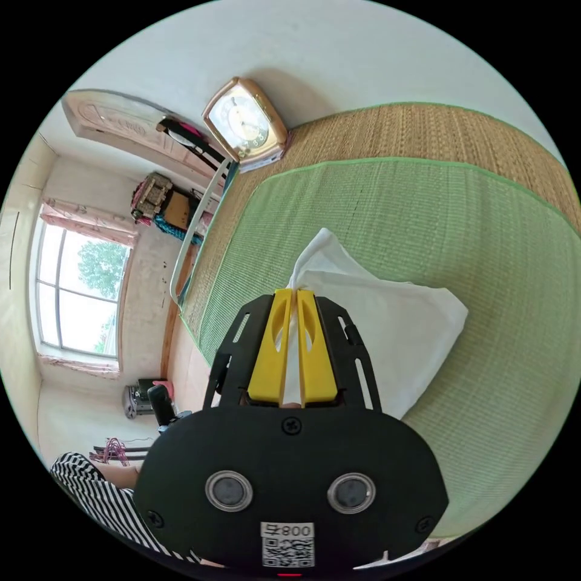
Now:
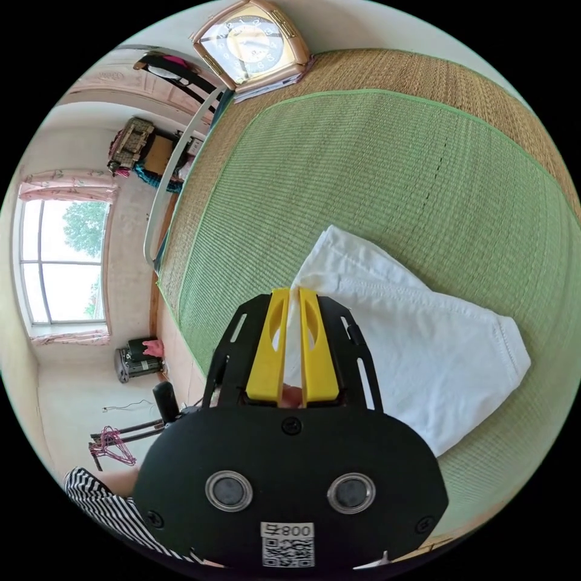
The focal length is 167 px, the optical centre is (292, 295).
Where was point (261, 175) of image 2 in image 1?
[261, 231]
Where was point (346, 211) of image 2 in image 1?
[307, 247]
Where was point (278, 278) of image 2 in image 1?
[272, 291]
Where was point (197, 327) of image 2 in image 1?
[215, 340]
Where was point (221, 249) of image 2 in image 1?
[236, 281]
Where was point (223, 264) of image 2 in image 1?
[237, 290]
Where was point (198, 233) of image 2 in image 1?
[219, 272]
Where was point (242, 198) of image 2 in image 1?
[250, 247]
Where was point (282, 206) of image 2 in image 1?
[274, 249]
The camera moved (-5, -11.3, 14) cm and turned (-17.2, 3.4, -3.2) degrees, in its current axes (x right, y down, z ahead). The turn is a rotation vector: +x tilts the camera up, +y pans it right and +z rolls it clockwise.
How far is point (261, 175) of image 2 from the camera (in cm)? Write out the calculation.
Match in image 1: (261, 231)
Lens distortion: too large to triangulate
Depth by eye ~ 29.0 cm
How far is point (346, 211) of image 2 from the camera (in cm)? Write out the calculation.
Match in image 1: (307, 247)
Lens distortion: too large to triangulate
Depth by eye ~ 20.5 cm
